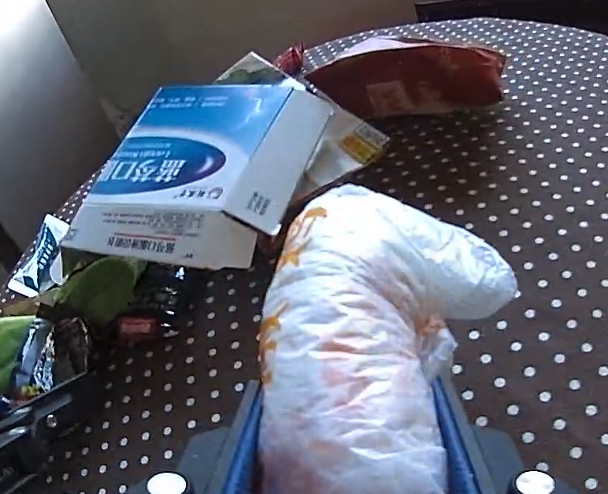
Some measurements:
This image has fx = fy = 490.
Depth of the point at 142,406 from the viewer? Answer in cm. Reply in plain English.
From the viewpoint of this photo, the point at 142,406 is 20.3 centimetres away.
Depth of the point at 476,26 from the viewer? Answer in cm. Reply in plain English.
From the viewpoint of this photo, the point at 476,26 is 39.7 centimetres away.
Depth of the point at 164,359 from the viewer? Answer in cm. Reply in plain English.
From the viewpoint of this photo, the point at 164,359 is 22.0 centimetres away.
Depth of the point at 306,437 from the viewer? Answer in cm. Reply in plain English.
From the viewpoint of this photo, the point at 306,437 is 9.1 centimetres away.
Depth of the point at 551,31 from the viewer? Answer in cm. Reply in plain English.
From the viewpoint of this photo, the point at 551,31 is 35.0 centimetres away.
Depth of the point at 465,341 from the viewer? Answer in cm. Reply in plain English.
From the viewpoint of this photo, the point at 465,341 is 17.1 centimetres away.
